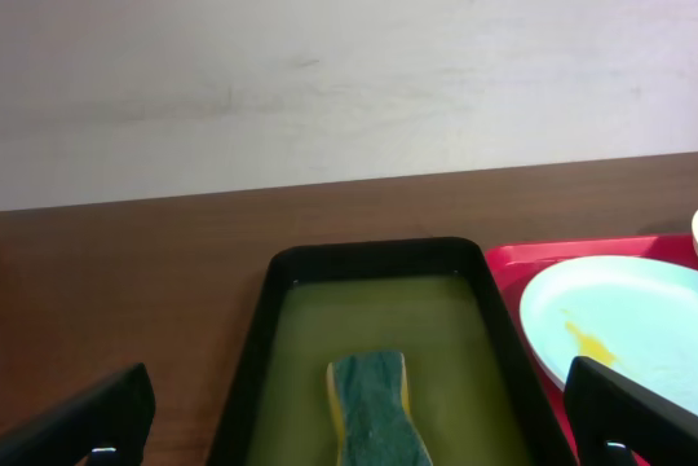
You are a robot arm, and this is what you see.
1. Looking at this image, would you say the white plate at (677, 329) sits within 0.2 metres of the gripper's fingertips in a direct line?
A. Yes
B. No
B
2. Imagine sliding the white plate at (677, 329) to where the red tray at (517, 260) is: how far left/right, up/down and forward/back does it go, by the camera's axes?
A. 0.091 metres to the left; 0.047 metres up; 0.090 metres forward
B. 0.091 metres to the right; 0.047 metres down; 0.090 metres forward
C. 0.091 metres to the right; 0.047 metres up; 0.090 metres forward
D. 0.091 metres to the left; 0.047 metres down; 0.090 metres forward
A
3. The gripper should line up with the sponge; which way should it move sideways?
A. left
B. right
B
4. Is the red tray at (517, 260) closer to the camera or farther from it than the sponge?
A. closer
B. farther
B
